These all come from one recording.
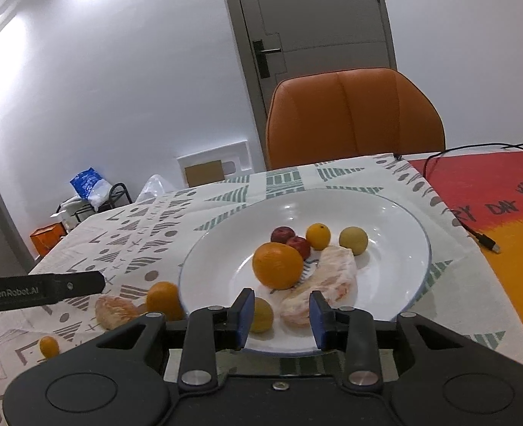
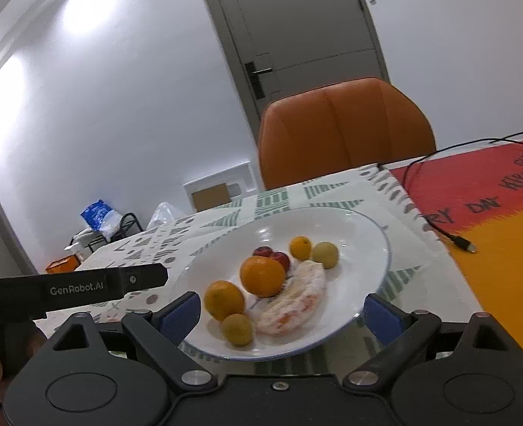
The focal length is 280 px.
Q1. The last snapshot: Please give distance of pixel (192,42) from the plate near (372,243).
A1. 1.721 meters

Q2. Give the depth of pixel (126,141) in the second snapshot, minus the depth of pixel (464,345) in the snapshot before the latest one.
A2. 1.709 meters

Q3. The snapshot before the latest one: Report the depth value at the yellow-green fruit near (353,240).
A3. 0.244 meters

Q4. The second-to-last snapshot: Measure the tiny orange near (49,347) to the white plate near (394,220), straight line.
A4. 0.372 meters

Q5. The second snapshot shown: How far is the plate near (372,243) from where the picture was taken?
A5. 0.240 meters

